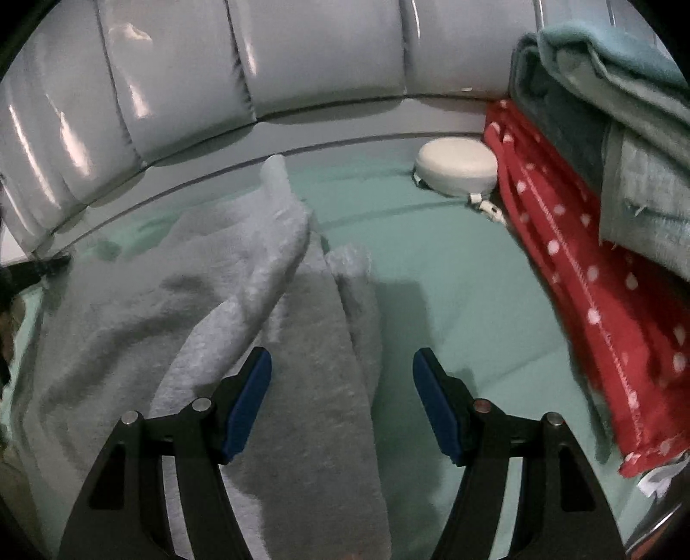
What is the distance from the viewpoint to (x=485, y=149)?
21.9 cm

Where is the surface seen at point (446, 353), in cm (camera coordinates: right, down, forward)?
(6.7, 4.2, 15.5)

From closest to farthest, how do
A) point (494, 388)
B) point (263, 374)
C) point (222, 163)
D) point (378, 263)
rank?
point (263, 374) < point (494, 388) < point (378, 263) < point (222, 163)

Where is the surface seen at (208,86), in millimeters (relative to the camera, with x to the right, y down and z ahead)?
(-138, -210, 189)

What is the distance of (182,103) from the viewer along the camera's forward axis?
19.6cm

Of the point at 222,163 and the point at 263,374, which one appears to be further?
the point at 222,163

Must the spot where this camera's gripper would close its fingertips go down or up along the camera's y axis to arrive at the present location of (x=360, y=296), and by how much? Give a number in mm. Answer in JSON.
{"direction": "up", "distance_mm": 31}

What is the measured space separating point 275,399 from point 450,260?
163 mm

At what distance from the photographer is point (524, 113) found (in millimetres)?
167

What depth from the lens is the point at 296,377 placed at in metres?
0.127

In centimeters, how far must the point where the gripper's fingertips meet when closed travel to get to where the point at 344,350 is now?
0.6

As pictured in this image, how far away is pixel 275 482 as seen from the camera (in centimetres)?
9.5

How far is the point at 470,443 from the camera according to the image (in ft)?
0.198

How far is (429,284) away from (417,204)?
3.84 inches

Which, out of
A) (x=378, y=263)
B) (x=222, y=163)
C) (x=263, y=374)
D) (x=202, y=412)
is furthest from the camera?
(x=222, y=163)

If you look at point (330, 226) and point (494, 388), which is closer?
point (494, 388)

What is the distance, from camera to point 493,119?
0.211 meters

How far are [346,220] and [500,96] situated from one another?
23.1 cm

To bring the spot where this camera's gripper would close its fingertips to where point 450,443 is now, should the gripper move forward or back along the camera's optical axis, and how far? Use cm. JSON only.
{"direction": "back", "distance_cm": 6.3}

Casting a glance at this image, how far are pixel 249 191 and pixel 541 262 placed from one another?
0.323 metres

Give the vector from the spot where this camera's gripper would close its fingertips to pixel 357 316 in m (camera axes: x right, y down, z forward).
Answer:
(0.008, -0.019, 0.025)

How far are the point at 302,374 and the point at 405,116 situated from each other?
0.902 ft

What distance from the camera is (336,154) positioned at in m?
0.282

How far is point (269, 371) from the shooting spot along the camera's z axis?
0.361 feet

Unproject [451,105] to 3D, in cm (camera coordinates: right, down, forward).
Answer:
(12.4, -20.4, 22.4)

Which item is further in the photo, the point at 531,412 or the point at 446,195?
the point at 446,195

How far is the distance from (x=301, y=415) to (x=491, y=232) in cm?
21.5
